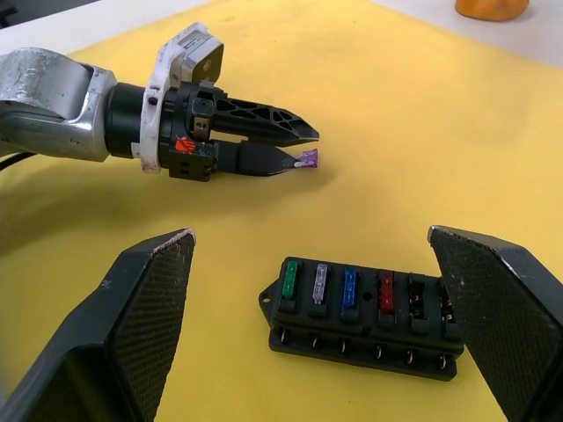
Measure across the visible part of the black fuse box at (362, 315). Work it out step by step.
True size ≈ 4.8 cm
Endpoints: (354, 364), (370, 268)
Size in the image = √((370 - 354)² + (364 - 268)²) = 97 px
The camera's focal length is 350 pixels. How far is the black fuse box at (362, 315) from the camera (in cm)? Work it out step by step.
Depth = focal length × true size / size in the image = 350 × 4.8 / 97 = 17.3 cm
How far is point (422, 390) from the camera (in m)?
0.165
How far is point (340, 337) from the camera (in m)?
0.171
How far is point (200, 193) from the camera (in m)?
0.252
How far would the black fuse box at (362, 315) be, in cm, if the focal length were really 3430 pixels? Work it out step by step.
Depth = focal length × true size / size in the image = 3430 × 4.8 / 97 = 169.7 cm
